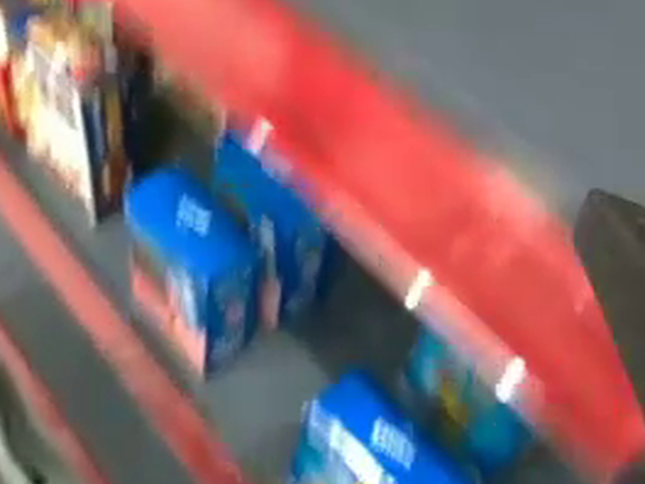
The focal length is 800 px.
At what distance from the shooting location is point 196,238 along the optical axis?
54.4cm

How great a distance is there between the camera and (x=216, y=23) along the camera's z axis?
26.6 cm

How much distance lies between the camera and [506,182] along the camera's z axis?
22.0 centimetres

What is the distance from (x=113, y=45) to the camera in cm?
61.5
